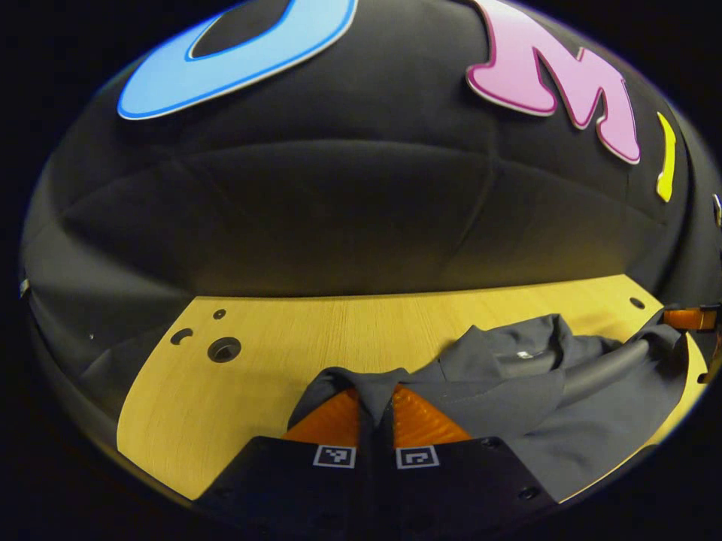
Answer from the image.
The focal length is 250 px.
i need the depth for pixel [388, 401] Close to 0.109 m.
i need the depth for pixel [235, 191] Close to 0.224 m.
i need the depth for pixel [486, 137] Close to 0.187 m.
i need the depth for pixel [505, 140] Close to 0.186 m.
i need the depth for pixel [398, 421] Close to 0.089 m.
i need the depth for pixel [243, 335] Close to 0.309 m.
